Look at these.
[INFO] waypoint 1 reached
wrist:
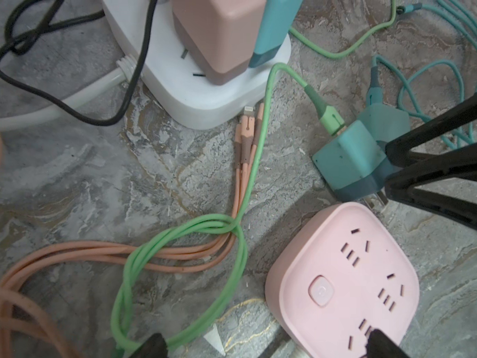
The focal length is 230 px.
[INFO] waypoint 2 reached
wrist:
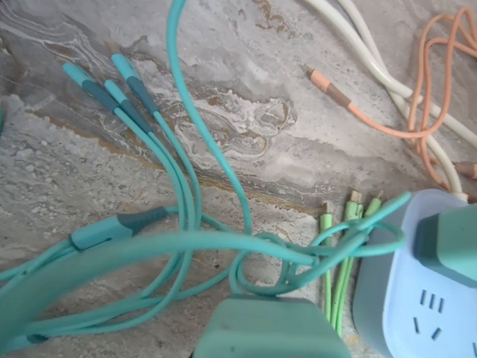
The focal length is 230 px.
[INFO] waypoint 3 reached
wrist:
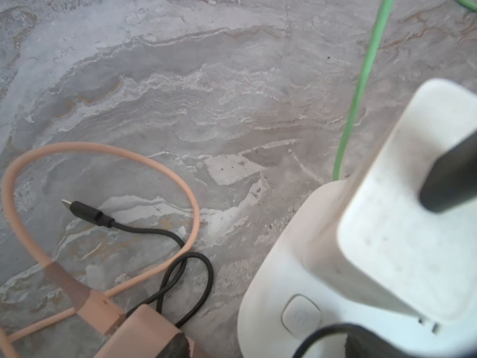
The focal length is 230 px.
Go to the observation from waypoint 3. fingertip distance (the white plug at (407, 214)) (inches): 2.9
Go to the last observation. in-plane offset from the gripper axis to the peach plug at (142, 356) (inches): 1.9 to the left / 0.1 down
